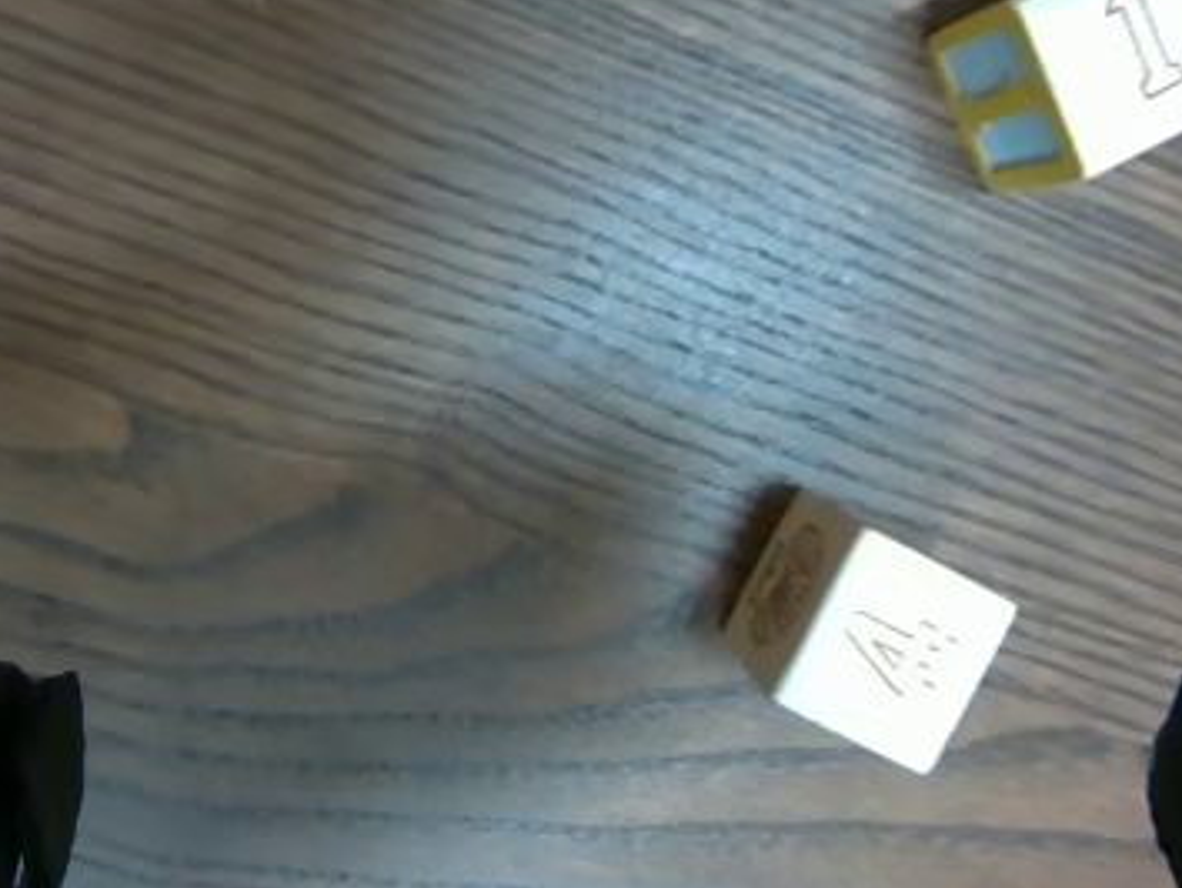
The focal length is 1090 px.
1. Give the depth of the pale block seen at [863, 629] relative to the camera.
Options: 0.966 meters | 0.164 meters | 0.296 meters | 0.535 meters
0.164 meters
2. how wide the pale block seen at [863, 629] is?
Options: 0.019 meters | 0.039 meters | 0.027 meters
0.039 meters
